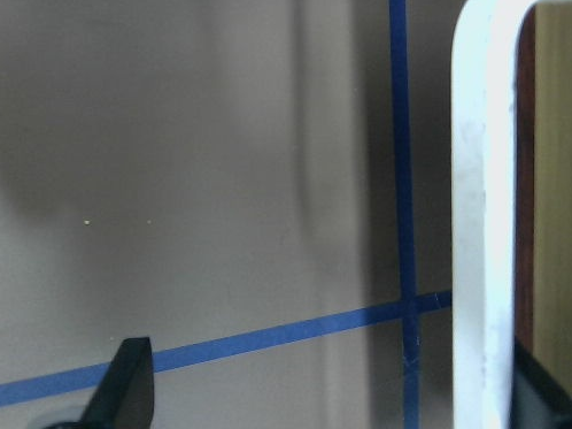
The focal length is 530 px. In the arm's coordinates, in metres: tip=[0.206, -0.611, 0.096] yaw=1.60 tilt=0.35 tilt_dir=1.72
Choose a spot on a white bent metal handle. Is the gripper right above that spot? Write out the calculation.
White bent metal handle: pixel (485, 200)
Going straight down, the gripper lands at: (225, 263)
Gap right in the picture ≈ 0.031 m
Gap up in the picture ≈ 0.047 m
Picture right, in the arm's axes = (cos(yaw), sin(yaw)) = (cos(1.60), sin(1.60)) = (-0.029, 1.000)
Picture up, in the arm's axes = (-sin(yaw), cos(yaw)) = (-1.000, -0.029)
Move = gap right · picture right + gap up · picture up = 0.031 · (-0.029, 1.000) + 0.047 · (-1.000, -0.029) = (-0.048, 0.030) m
New position = tip + move = (0.206, -0.611) + (-0.048, 0.030) = (0.158, -0.581) m
Length of the move = √((-0.048)² + 0.030²) = 0.057 m
Lined up (within 0.02 m)? 0.057 ≥ 0.02, so no
